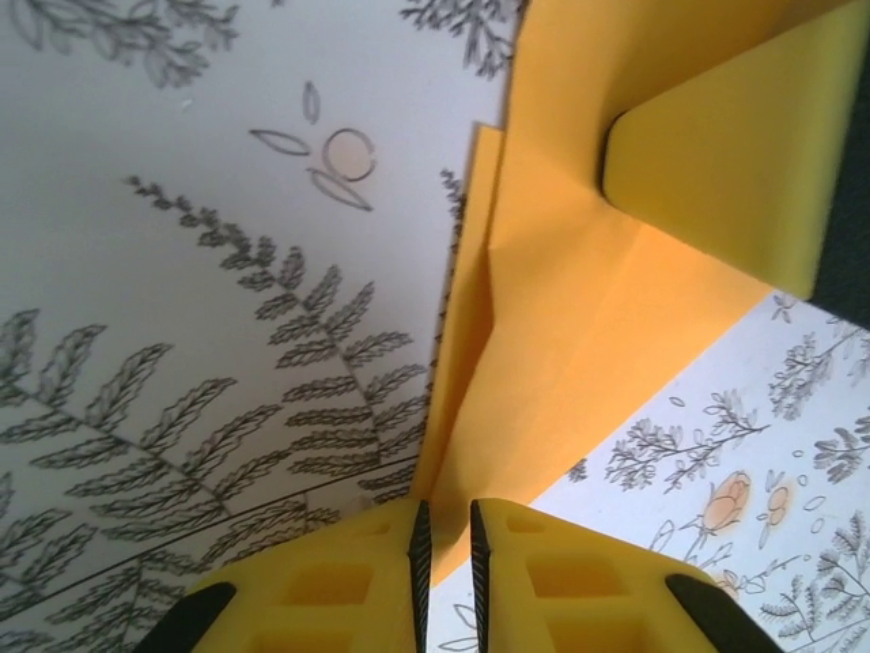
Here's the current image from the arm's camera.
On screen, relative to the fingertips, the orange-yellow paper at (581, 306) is higher.
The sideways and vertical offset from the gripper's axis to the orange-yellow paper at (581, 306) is 2.5 cm right and 3.1 cm up.
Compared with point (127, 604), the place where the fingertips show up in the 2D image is higher.
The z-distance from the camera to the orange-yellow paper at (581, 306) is 10.2 cm.
